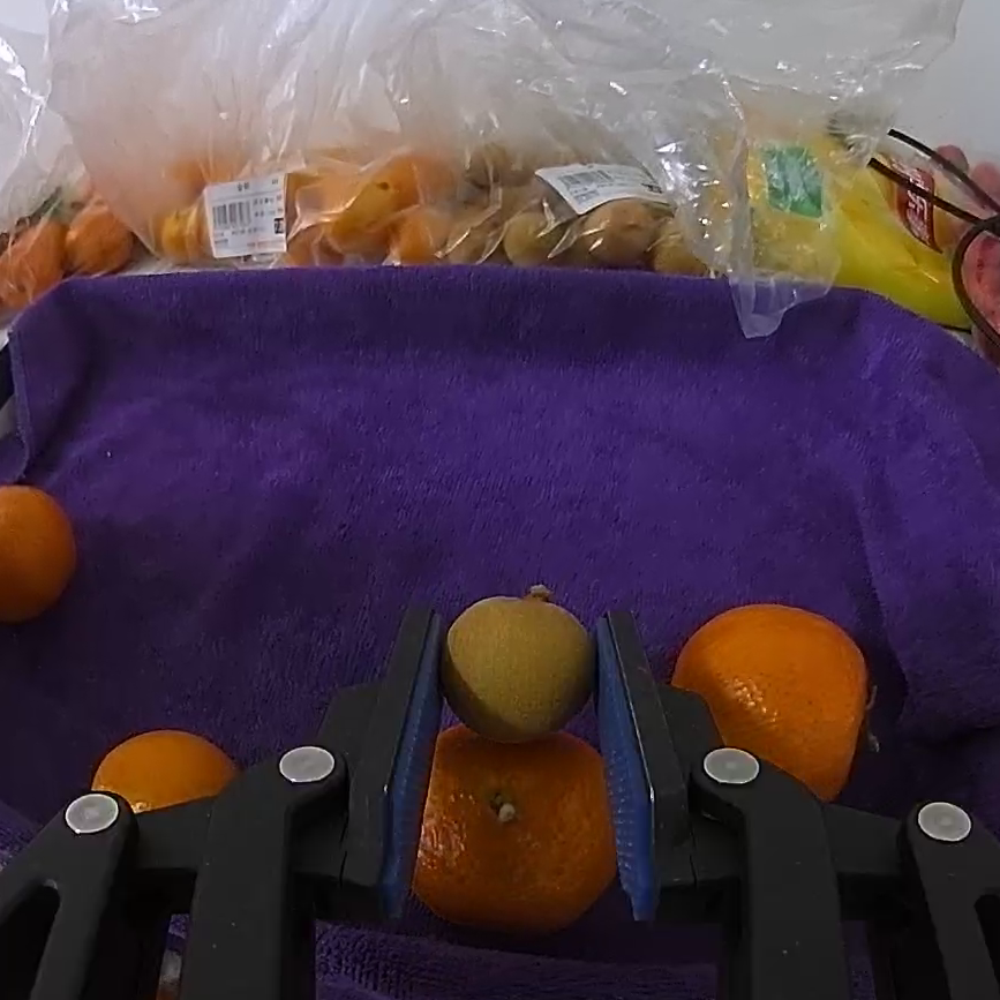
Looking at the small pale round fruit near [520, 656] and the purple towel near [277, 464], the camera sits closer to the small pale round fruit.
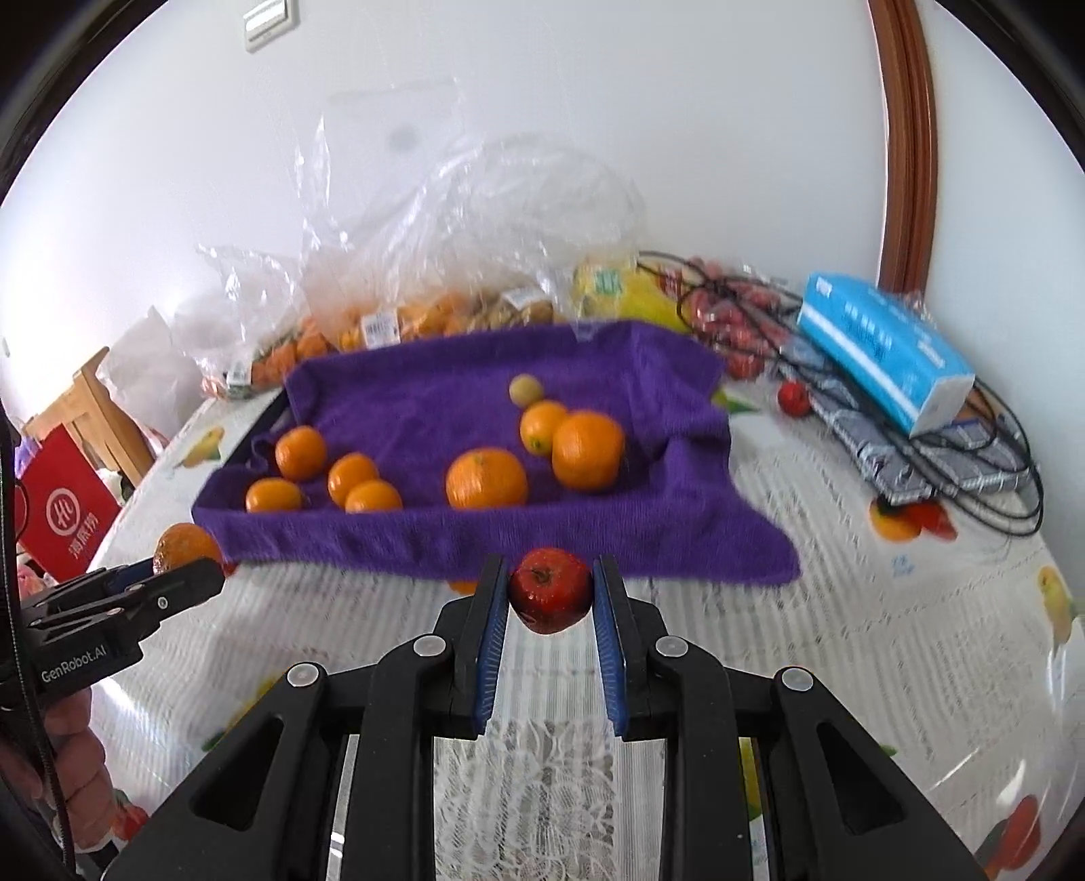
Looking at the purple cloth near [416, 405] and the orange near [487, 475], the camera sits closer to the orange.
